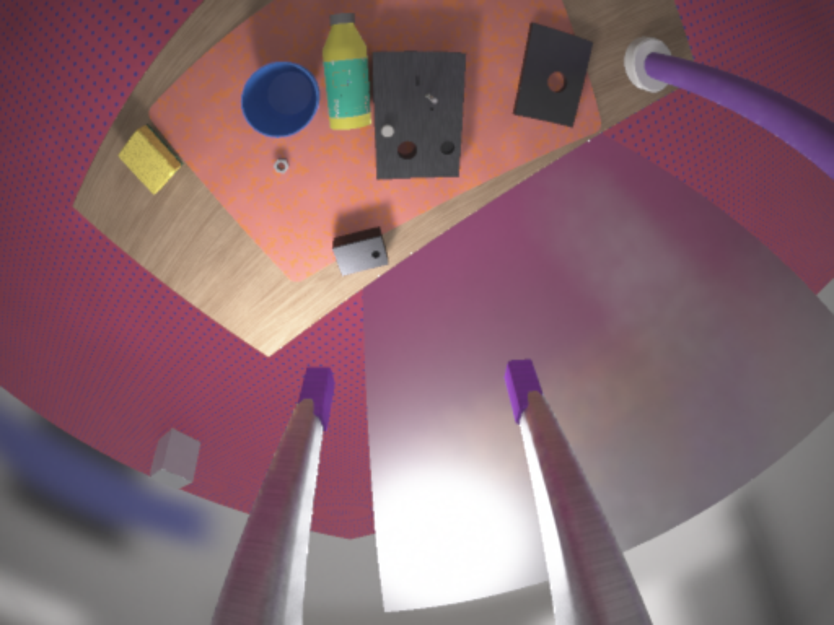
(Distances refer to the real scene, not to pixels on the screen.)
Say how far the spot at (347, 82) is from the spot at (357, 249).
9.7 in.
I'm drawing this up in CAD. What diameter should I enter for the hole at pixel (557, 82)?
1.2 in.
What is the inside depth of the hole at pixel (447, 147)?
0.5 in.
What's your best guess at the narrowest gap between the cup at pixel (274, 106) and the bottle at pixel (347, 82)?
0.3 in.
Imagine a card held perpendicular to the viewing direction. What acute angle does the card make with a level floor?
43°.
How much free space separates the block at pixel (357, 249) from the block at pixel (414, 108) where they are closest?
3.4 in.
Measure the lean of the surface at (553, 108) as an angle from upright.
90°.
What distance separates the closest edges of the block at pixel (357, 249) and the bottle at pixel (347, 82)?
6.6 in.
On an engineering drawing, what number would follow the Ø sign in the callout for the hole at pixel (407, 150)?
1.0 in.
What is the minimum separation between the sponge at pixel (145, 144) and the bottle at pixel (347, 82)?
9.1 in.
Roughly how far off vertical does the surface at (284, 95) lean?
90°.
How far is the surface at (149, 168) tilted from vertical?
90°.
